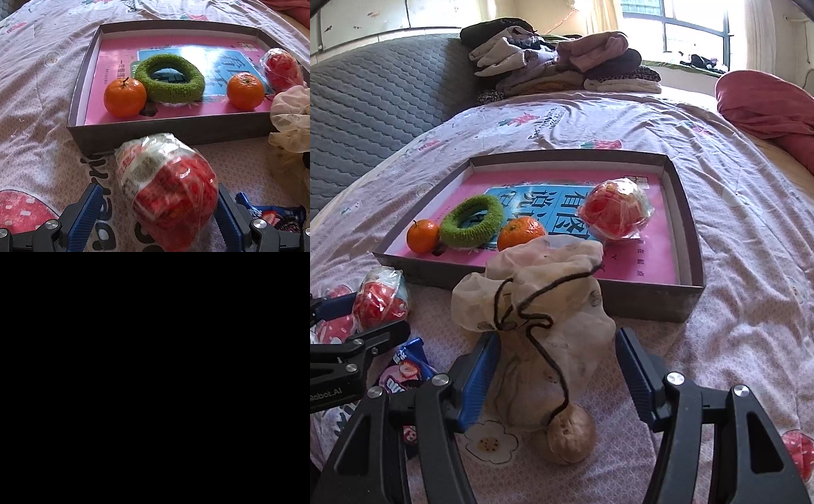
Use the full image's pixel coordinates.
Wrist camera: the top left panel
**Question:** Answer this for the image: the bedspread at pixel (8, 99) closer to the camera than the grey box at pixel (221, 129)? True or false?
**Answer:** False

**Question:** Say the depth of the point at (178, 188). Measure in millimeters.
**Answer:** Depth: 86 mm.

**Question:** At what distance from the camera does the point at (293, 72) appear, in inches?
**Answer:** 6.7 in from the camera.

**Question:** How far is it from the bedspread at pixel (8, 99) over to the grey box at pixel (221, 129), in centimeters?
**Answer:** That's roughly 25.7 cm.

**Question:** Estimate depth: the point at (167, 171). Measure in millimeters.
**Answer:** 91 mm, roughly.

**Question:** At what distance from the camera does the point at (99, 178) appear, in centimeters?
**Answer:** That's 13.7 cm.

